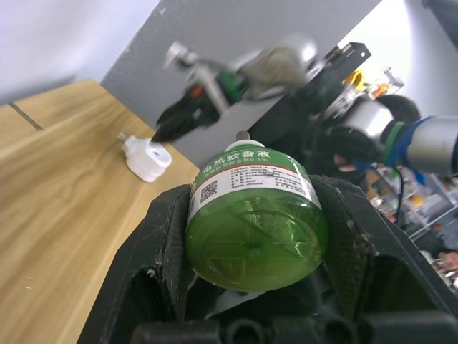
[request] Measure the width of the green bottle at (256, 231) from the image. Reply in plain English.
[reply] Roughly 3.8 cm.
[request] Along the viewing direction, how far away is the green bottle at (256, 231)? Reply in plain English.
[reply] Approximately 7.2 cm.
